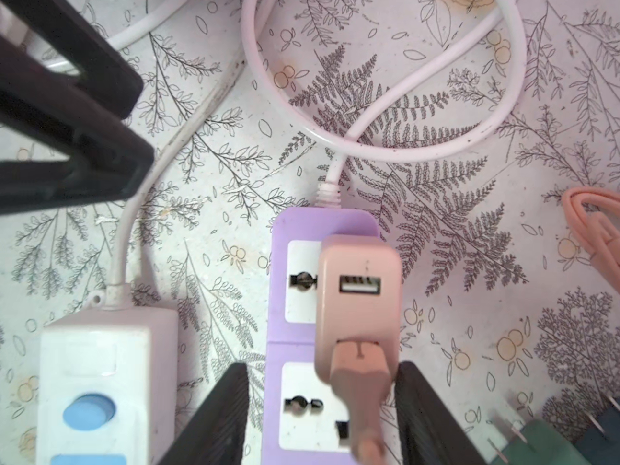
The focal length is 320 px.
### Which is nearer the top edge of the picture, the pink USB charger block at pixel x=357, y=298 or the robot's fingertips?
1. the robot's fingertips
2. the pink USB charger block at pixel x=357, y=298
2. the pink USB charger block at pixel x=357, y=298

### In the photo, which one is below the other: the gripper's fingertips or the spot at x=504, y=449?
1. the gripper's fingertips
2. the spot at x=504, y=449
2. the spot at x=504, y=449

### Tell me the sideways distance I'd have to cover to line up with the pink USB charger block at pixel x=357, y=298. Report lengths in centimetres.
1.2 centimetres right

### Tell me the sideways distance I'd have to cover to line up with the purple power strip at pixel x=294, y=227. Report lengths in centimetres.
1.0 centimetres left

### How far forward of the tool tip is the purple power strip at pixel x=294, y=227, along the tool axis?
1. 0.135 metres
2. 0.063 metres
2. 0.063 metres

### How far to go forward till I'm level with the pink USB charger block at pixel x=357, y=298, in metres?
0.013 metres

